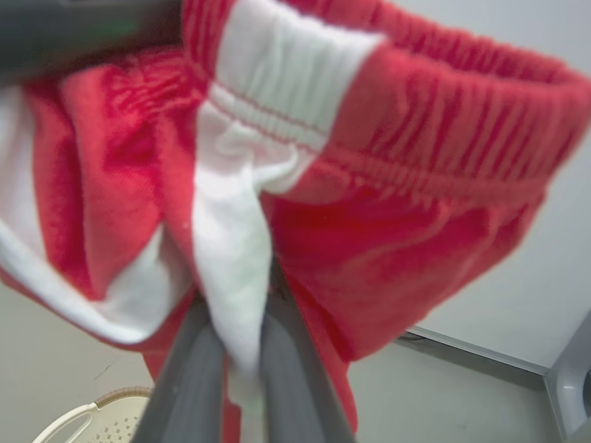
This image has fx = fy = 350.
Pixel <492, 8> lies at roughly 461 mm from the camera.
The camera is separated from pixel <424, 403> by 649 mm.
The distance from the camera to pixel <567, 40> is 453 mm.
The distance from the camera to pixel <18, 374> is 556 mm.
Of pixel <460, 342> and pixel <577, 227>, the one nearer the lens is pixel <577, 227>.
